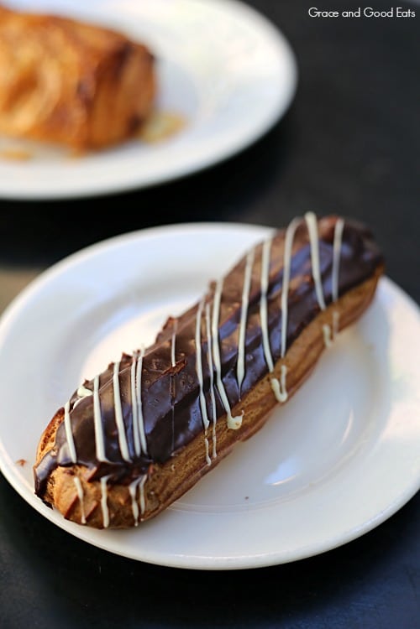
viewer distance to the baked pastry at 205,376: 0.398 metres
